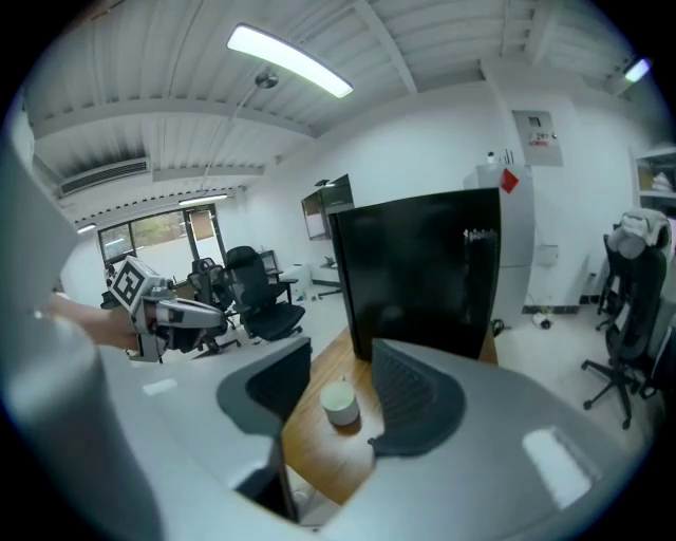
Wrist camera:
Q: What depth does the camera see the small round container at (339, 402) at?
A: 28.8 cm
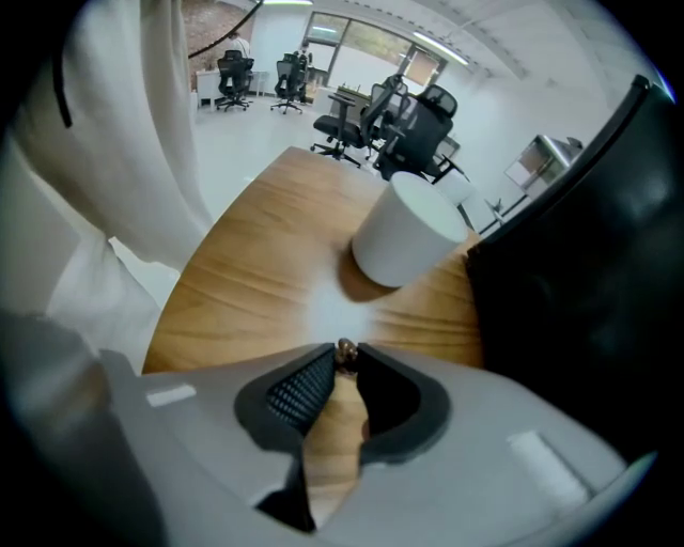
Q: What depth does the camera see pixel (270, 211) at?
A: 17.7 cm
